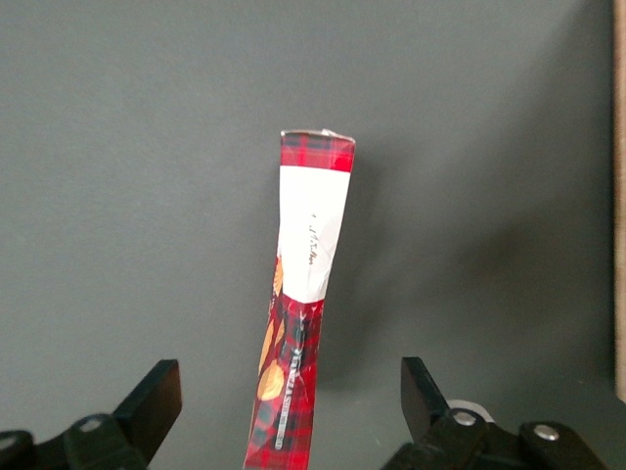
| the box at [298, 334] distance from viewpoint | 210 millimeters. |
